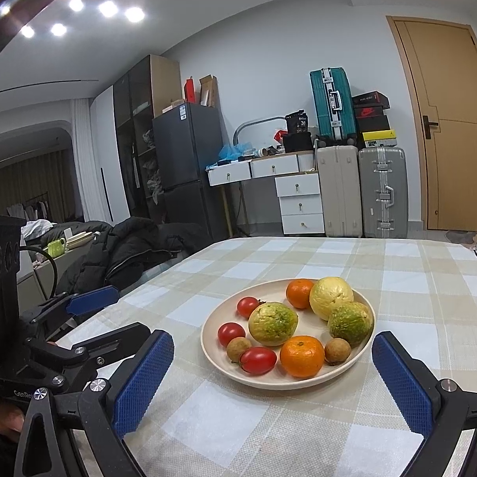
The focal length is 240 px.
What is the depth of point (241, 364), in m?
0.229
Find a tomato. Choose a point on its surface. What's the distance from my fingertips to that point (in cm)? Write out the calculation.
Where the fingertips would meet: at (274, 333), depth: about 12.9 cm
Tomato: at (258, 359), depth: about 22.3 cm
Forward = object depth - fingertip depth = 22.3 - 12.9 = 9.4 cm
Right of the fingertips: about -1.4 cm
Down from the fingertips: about 5.4 cm
Straight-line distance = sqrt(forward^2 + right^2 + down^2) = sqrt(9.4^2 + (-1.4)^2 + 5.4^2) = 10.9 cm
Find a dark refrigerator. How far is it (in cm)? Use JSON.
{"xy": [188, 137], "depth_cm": 248.1}
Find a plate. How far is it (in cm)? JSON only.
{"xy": [271, 292], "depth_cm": 37.7}
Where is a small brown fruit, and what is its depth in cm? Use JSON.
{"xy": [337, 349], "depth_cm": 22.4}
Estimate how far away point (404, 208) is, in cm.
191.4
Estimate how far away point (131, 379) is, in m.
0.069
